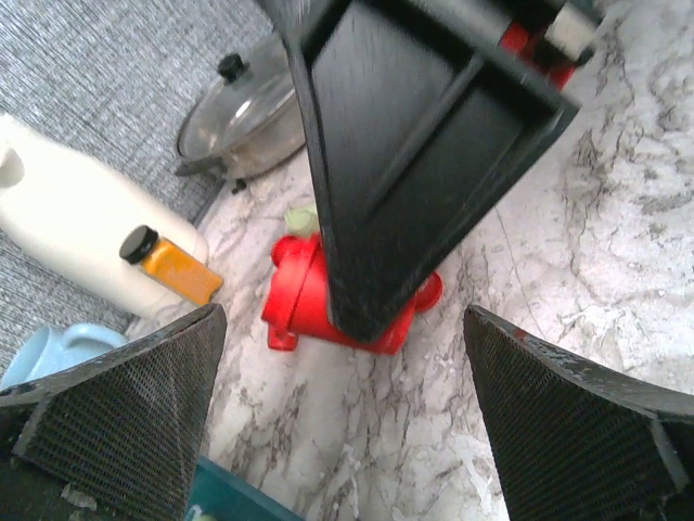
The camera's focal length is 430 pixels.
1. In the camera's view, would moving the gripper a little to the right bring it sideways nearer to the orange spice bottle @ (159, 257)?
no
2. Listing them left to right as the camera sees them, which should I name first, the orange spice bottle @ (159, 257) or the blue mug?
the blue mug
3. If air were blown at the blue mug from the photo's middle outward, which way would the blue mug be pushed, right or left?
left
